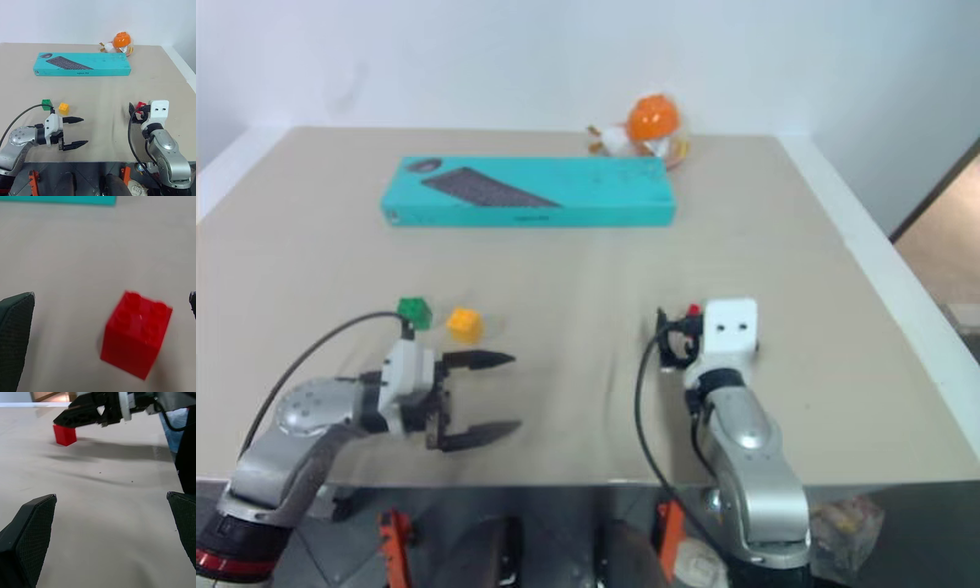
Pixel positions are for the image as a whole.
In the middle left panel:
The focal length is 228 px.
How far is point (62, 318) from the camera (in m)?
0.162
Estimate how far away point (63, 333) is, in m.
0.153
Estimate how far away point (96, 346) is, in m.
0.149
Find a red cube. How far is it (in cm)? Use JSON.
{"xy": [137, 332], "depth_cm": 11.9}
